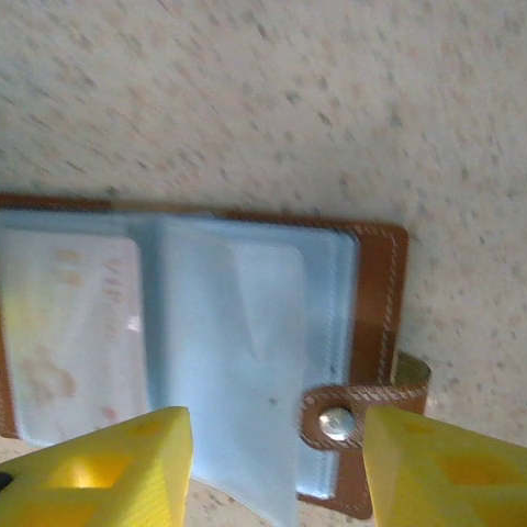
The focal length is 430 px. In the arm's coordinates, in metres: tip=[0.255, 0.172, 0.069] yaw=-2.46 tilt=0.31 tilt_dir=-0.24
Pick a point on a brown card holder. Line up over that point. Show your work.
Brown card holder: at (380, 381)
Where the gripper would land: (303, 344)
Error right in the picture ~ 0.025 m
Error up in the picture ~ -0.011 m
Picture right, in the arm's axes = (cos(yaw), sin(yaw)) = (cos(-2.46), sin(-2.46)) = (-0.777, -0.630)
Picture up, in the arm's axes = (-sin(yaw), cos(yaw)) = (0.630, -0.777)
Move = error right * picture right + error up * picture up = 0.025 * (-0.777, -0.630) + (-0.011) * (0.630, -0.777) = (-0.026, -0.007) m
New position = tip + move = (0.255, 0.172) + (-0.026, -0.007) = (0.229, 0.165) m
Distance to move = sqrt((-0.026)**2 + (-0.007)**2) = 0.027 m
Lined up before moving (within 0.02 m)? 0.027 >= 0.02, so no
